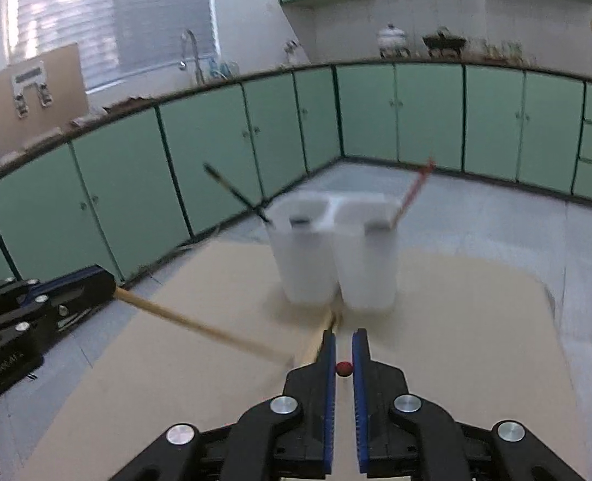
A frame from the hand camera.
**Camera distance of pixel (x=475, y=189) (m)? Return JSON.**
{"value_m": 1.80}

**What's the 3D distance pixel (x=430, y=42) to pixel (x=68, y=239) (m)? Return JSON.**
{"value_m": 2.34}

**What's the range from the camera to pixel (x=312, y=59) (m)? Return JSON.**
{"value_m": 2.73}

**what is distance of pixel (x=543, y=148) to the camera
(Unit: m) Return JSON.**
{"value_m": 1.48}

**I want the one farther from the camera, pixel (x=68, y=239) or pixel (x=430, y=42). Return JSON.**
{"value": "pixel (x=430, y=42)"}

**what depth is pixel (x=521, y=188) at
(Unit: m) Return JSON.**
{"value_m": 1.69}

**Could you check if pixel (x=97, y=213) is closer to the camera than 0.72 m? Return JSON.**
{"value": false}

